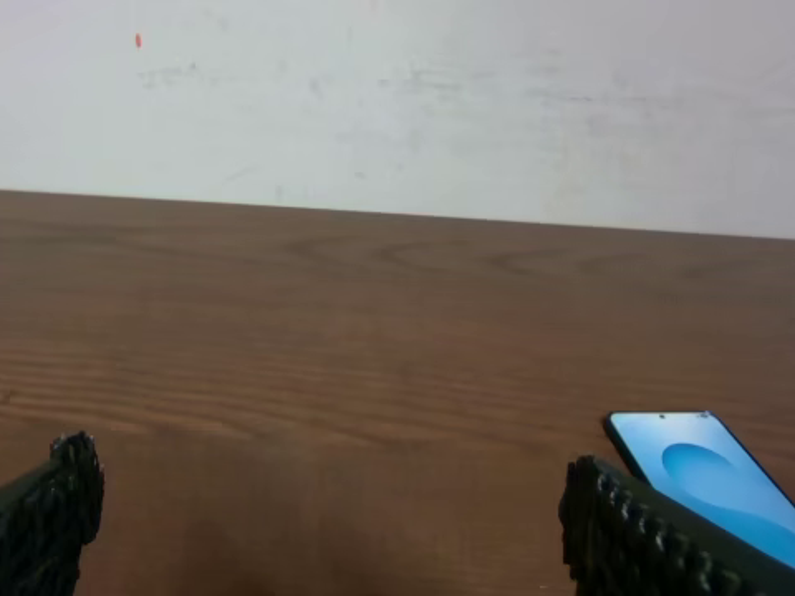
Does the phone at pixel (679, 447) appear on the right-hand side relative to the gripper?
Yes
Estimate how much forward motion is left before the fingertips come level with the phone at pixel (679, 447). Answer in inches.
Approximately 7.1 inches
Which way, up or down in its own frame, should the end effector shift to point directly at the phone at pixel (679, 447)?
Down
